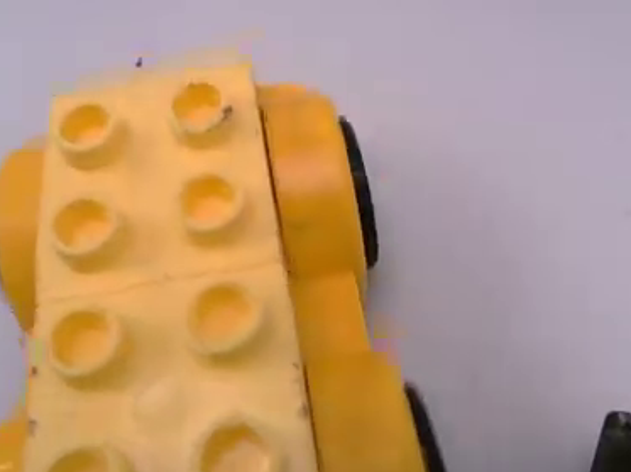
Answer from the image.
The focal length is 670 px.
Is 0.04 m more than the distance from the fingertips to the car at column 181, row 357? yes
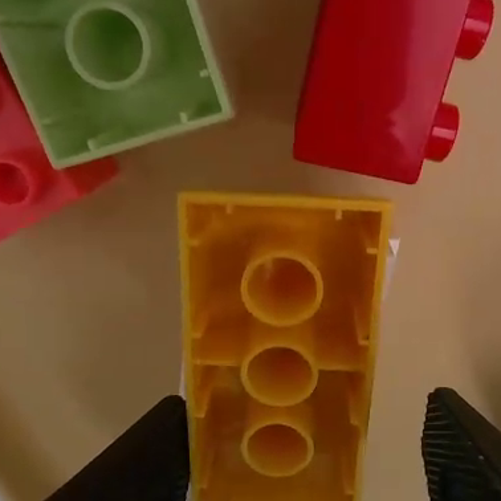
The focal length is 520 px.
Is 0.04 m more than the distance from the fingertips to the red brick at column 382, row 36? no
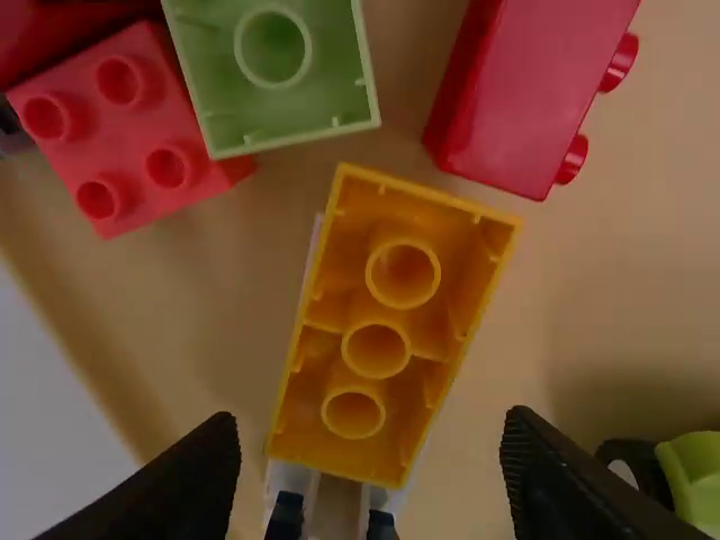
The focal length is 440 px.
Is 0.17 m more than the distance from the fingertips to the green block at column 215, row 100? yes
